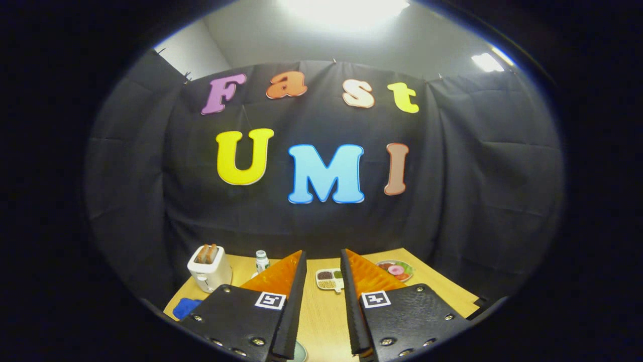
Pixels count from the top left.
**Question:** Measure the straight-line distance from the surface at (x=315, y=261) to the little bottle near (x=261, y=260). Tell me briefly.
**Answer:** 38 cm

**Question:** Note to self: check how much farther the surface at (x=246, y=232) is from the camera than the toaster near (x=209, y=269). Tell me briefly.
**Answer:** Roughly 35 cm farther from the camera.

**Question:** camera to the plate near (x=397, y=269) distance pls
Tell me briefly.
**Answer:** I'd say 65 cm.

